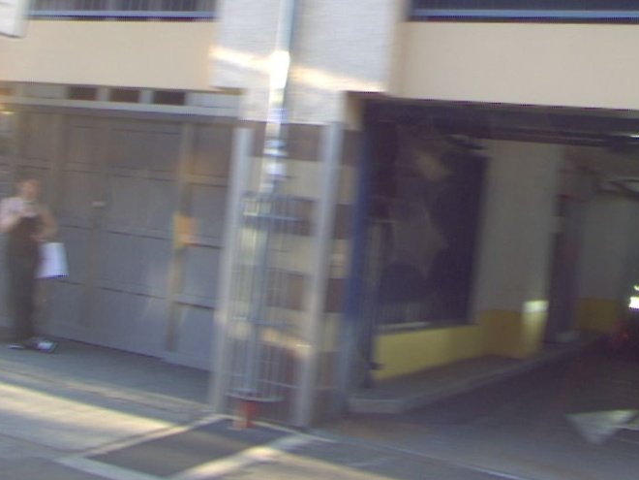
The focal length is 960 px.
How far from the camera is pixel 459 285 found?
33.2ft

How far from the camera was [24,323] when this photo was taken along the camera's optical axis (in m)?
8.64

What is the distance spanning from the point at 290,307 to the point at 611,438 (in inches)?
113

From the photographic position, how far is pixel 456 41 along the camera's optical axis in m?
6.37

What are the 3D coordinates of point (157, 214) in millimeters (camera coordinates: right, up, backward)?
(-1530, 231, -9149)

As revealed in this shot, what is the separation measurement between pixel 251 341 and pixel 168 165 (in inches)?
118

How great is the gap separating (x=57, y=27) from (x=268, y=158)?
8.21 ft

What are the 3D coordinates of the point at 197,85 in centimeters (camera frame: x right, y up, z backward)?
(-94, 114, -741)

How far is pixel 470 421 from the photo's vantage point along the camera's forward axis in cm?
756

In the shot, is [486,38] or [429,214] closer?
[486,38]

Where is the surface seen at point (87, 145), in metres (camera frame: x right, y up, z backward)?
(-2.31, 0.90, -9.63)

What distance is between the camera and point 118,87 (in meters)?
7.79

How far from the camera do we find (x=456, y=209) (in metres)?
9.85

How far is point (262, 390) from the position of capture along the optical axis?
6705mm

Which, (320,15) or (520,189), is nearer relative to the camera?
(320,15)

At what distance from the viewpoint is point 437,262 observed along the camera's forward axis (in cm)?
958

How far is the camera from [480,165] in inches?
405

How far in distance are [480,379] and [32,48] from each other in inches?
194

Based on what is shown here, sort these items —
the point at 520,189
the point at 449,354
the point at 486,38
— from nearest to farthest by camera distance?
the point at 486,38
the point at 449,354
the point at 520,189

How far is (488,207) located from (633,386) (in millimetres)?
2522

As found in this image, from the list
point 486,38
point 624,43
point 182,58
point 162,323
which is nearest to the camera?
point 624,43

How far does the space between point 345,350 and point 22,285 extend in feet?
10.9

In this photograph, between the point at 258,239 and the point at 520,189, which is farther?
the point at 520,189
